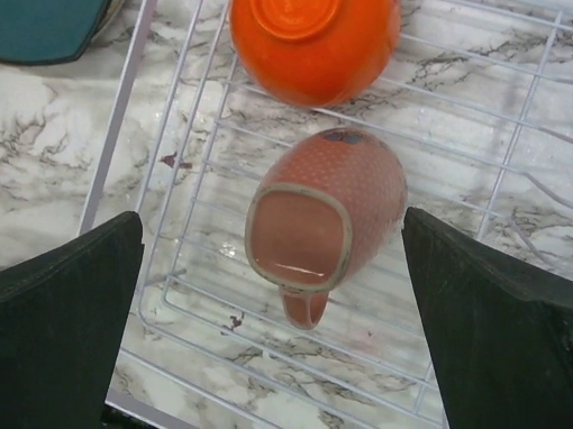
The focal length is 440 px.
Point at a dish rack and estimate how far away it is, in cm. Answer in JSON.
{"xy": [525, 16], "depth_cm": 27.0}
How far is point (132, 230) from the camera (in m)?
0.137
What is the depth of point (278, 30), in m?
0.243
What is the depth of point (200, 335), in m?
0.346
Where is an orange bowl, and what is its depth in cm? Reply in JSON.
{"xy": [315, 2], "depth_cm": 23.8}
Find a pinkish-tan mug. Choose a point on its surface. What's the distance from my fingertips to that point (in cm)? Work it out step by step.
Where the fingertips would meet: pixel (271, 220), depth: about 14.9 cm
Pinkish-tan mug: pixel (325, 207), depth: about 19.0 cm
Ahead = object depth - fingertip depth = 19.0 - 14.9 = 4.1 cm
Right of the fingertips: about 2.1 cm
Down from the fingertips: about 0.0 cm
Distance = sqrt(ahead^2 + right^2 + down^2) = sqrt(4.1^2 + 2.1^2 + 0.0^2) = 4.6 cm
